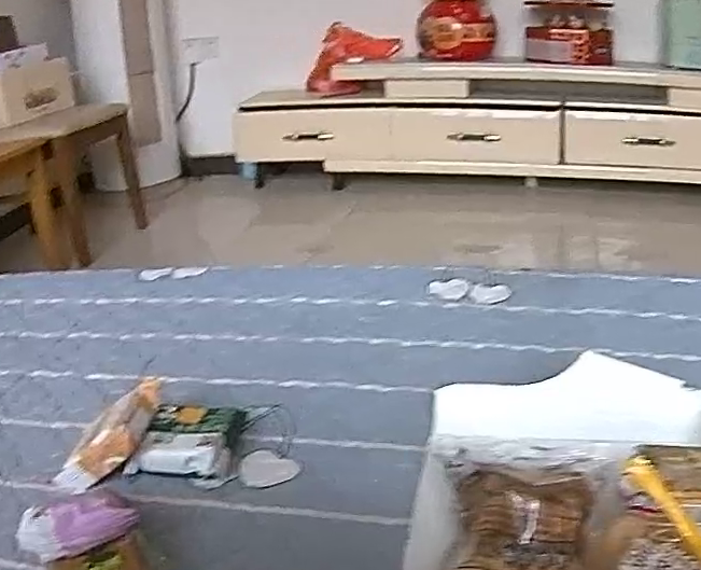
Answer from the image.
1. From the camera, how far is the white tray at <422, 544>? Answer in a sentence. If something is missing from the image, reply "not visible".
That's 0.36 metres.
2. Of point <510, 361> and point <304, 158>, which one is farther from the camera? Answer in a sentence.
Point <304, 158> is the more distant one.
